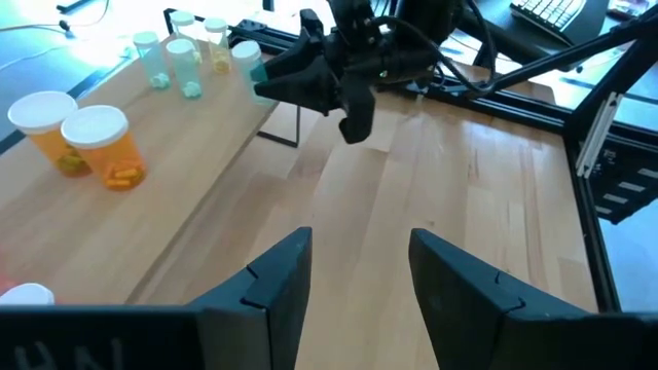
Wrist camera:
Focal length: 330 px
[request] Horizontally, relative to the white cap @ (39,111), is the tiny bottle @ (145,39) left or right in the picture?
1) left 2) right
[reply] 2
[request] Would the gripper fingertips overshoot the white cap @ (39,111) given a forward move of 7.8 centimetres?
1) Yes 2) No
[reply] 2
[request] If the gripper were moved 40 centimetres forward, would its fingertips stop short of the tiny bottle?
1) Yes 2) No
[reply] 2
